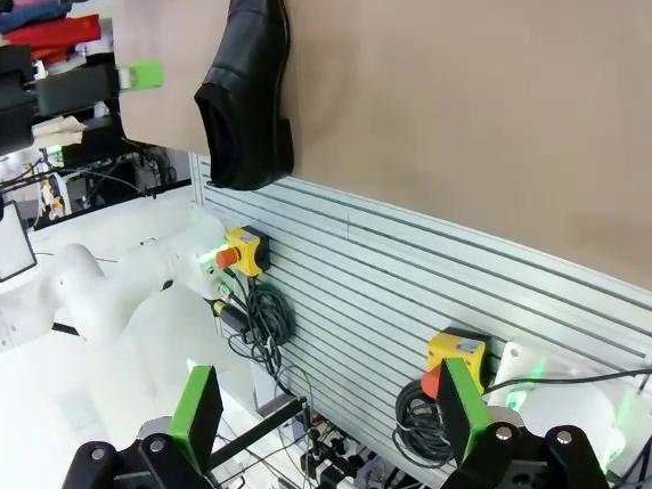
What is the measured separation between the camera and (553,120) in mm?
270

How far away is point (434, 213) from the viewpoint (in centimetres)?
38.1

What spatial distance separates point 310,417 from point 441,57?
2.768ft

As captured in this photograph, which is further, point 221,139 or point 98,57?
point 98,57

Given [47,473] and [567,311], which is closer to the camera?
[567,311]

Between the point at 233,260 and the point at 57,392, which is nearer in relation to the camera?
the point at 233,260

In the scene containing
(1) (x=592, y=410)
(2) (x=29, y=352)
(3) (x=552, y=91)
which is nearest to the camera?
(3) (x=552, y=91)

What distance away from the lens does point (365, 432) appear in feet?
2.71

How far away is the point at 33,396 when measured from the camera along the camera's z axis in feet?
4.95

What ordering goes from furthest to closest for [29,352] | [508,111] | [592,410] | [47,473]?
[47,473], [29,352], [592,410], [508,111]

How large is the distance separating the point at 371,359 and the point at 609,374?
0.43 meters

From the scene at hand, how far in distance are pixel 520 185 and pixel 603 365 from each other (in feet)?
0.95

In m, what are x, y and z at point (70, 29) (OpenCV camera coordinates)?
(-1.165, -0.991, 1.447)

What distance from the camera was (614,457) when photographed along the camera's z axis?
0.39 m

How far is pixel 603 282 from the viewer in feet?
1.29

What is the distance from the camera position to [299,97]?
453 millimetres

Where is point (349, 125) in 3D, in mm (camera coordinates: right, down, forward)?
(24, -123, 416)

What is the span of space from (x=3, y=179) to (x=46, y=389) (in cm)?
170.6

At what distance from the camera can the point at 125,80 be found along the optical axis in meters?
0.28

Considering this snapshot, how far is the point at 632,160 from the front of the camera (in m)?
0.23

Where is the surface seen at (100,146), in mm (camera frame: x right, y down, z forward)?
(-1518, -668, 2455)

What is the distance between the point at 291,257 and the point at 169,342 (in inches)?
59.93

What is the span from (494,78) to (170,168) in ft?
9.46
